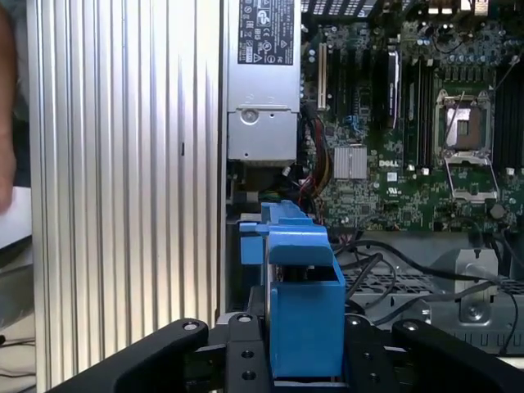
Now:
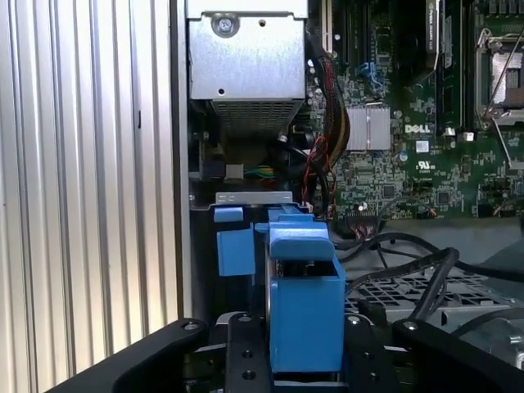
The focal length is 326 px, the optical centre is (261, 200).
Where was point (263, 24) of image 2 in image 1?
[272, 115]
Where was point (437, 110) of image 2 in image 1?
[404, 150]
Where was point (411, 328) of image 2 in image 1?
on the gripper
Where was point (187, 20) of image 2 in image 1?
[228, 112]
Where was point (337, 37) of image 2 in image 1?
[330, 96]
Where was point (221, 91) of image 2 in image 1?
[246, 154]
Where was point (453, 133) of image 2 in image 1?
[413, 168]
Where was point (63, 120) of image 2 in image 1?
[128, 150]
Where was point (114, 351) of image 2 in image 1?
[159, 318]
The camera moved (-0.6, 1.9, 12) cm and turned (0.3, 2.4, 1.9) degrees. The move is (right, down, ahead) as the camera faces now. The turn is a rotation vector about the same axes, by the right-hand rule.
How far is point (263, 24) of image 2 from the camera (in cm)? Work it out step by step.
In image 1: (272, 115)
Lens distortion: small
Without the rotation = (272, 115) rotated by (-0.3, -2.4, -1.9) degrees = (256, 117)
Shift in y = 117 − 24 = 93 px
Pixels from centre = 117 − 200 = -83 px
Depth = (focal length × move down − pixels from centre × move ahead) / shift = (326 × 1.9 − (-83) × 12) / 93 = (619.4 − (-996)) / 93 = 1615.4 / 93 = 17.4 cm
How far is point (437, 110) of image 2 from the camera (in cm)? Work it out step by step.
In image 1: (404, 150)
Lens distortion: small
Without the rotation = (404, 150) rotated by (-0.3, -2.4, -1.9) degrees = (386, 148)
Shift in x = 386 − 437 = -51 px
Pixels from centre = 386 − 261 = 125 px
Depth = (focal length × move right − pixels from centre × move ahead) / shift = (326 × (-0.6) − 125 × 12) / (-51) = (-195.6 − 1500) / (-51) = -1695.6 / (-51) = 33.2 cm
